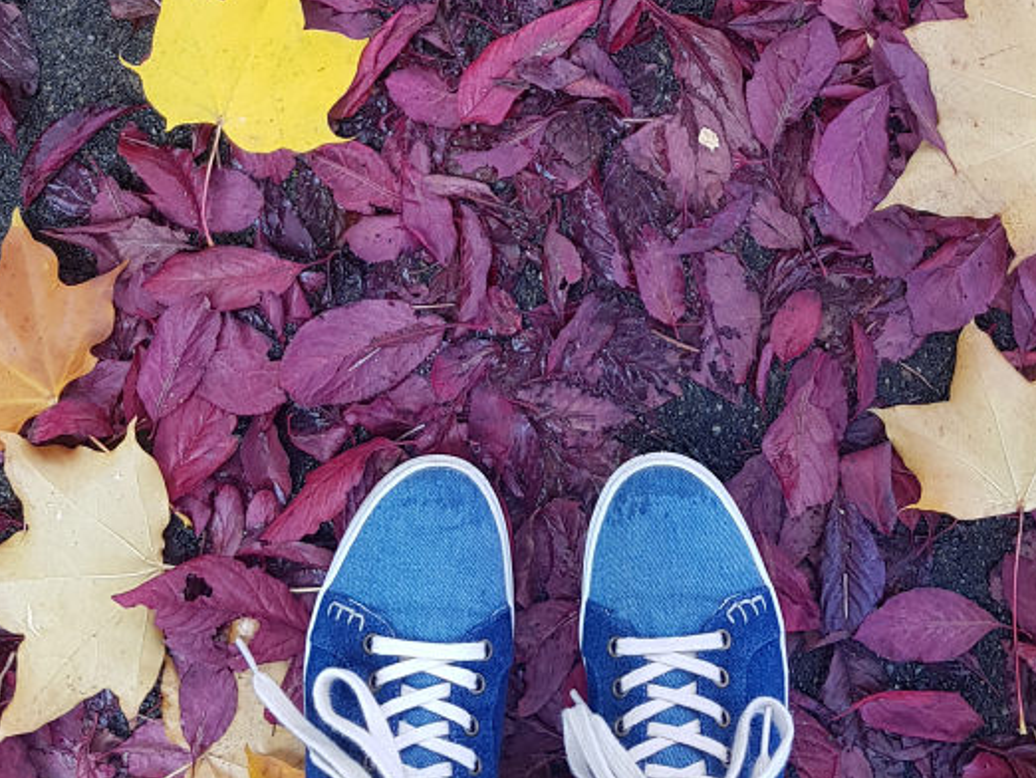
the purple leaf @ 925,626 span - 0.066 m
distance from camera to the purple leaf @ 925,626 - 0.609 m
